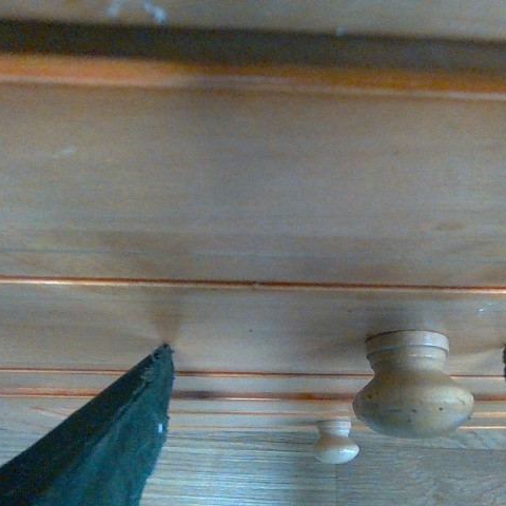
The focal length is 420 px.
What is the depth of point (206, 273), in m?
0.07
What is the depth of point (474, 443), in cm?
39.9
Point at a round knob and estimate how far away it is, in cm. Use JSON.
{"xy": [410, 400], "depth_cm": 8.5}
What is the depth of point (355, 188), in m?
0.05
